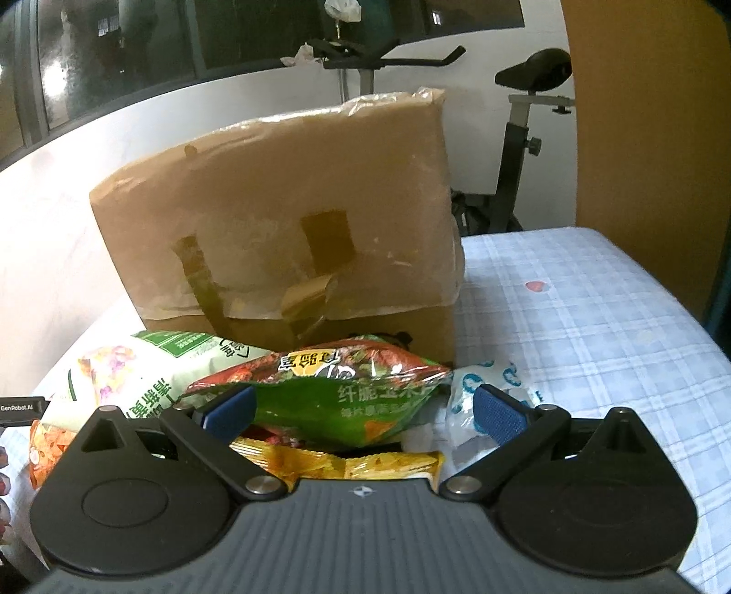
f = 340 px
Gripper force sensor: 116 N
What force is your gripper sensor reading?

116 N

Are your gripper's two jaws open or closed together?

Open, spread apart

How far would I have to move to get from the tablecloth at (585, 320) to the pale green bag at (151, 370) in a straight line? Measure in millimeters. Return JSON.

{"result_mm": 376}

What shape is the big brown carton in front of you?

It is a roughly rectangular block.

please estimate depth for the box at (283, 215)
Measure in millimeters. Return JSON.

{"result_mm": 198}

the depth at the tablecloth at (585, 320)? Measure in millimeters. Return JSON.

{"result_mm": 297}

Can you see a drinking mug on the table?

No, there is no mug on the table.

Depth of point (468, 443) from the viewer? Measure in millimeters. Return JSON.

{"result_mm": 219}

